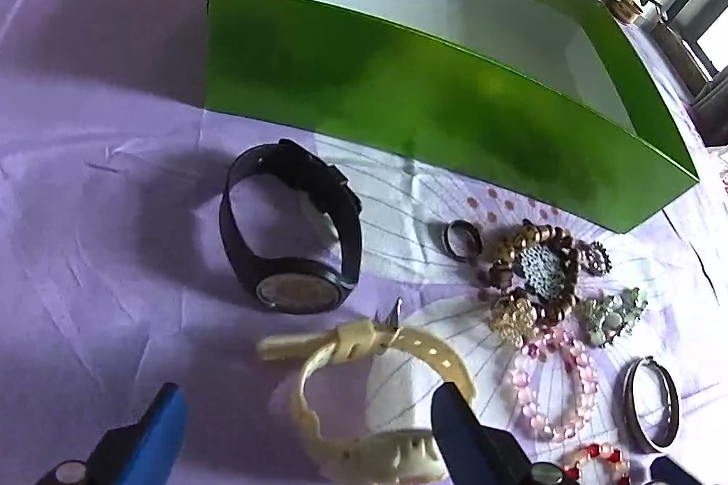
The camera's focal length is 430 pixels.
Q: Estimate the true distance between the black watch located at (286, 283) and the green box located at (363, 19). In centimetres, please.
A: 10.3 cm.
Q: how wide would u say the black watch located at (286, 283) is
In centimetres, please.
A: 5.6 cm.
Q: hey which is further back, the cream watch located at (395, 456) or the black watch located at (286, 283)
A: The black watch.
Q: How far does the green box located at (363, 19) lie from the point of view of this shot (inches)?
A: 5.4 in.
